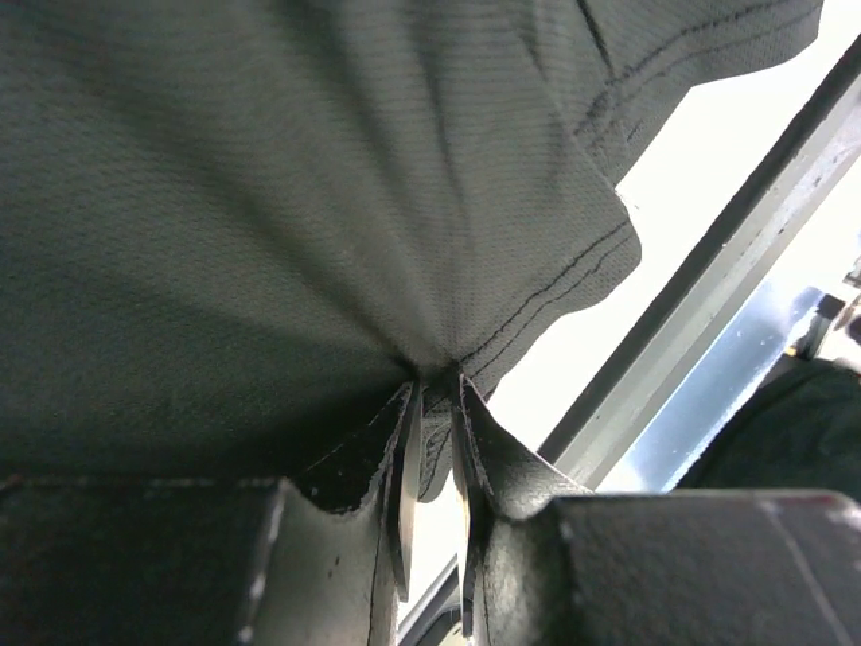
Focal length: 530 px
Straight-line range from the fingertips to the black cloth at 276,209: 7.2 cm.
